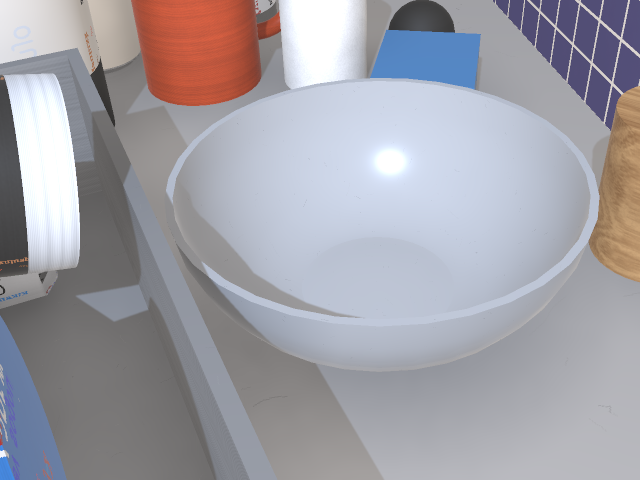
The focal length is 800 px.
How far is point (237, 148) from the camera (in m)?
0.341
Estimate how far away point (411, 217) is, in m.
0.359
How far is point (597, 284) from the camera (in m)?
0.329
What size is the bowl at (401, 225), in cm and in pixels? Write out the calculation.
Actual size ≈ 14.5 cm
Opposite edges: (168, 225), (594, 225)
Apparent size = 594 - 168 = 426 px
